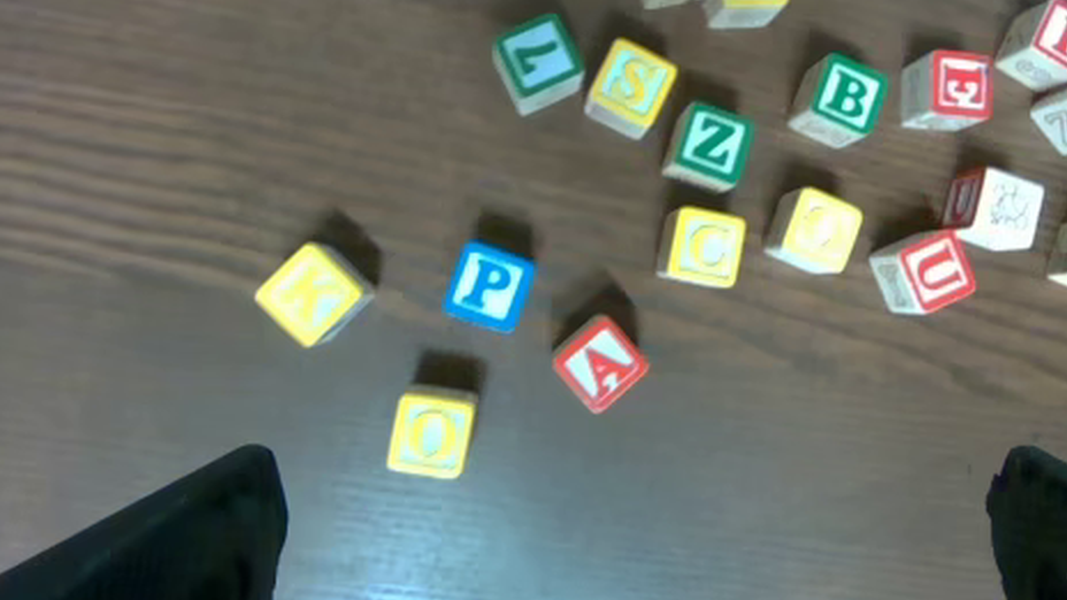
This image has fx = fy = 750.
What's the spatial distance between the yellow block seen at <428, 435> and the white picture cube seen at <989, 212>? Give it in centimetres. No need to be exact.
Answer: 26 centimetres
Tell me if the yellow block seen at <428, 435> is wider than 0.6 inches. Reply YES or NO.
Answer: YES
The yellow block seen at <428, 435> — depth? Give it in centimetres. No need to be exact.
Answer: 30 centimetres
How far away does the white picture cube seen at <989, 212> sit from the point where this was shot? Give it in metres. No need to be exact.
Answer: 0.34 metres
